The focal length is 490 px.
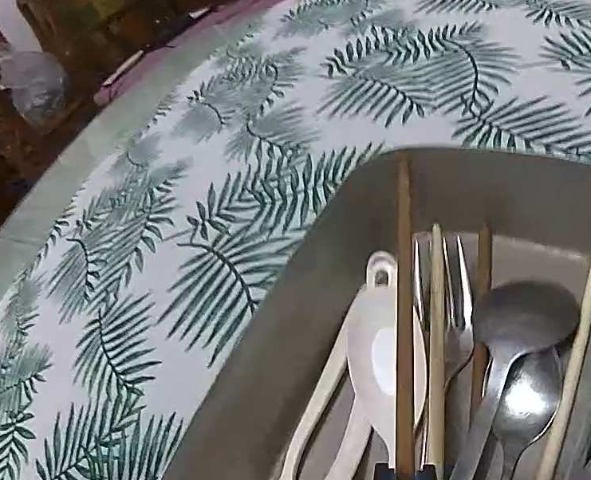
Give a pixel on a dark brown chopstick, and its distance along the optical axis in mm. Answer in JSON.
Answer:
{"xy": [404, 301], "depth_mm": 155}

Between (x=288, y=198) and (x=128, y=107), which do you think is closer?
(x=288, y=198)

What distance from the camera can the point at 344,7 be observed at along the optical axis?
1.997 ft

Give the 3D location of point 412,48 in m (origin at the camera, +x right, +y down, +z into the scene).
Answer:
(0.097, -0.182, 0.425)

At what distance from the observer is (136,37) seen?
1.679 m

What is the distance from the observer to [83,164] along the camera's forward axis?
0.651 metres

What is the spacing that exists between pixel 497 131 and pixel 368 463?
0.215m

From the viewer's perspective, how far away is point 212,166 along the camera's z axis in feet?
1.371

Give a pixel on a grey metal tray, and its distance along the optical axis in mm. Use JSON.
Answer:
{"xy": [566, 173], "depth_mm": 168}

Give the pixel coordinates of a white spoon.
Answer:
[384,364]

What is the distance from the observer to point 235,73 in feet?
1.913

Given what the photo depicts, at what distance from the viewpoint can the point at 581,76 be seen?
29.5 cm

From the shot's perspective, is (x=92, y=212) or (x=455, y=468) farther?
(x=92, y=212)

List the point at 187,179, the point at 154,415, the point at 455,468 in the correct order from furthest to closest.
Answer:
the point at 187,179 → the point at 154,415 → the point at 455,468

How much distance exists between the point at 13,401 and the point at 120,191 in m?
0.232

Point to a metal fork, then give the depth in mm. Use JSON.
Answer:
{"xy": [454, 301], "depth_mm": 198}

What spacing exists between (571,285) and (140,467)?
0.755 ft

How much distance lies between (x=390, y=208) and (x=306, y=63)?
1.073 feet

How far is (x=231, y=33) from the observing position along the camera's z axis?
2.504 ft

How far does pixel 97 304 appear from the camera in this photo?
36.3 cm

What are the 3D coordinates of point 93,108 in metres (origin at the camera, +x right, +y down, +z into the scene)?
(-0.750, -0.513, 1.668)
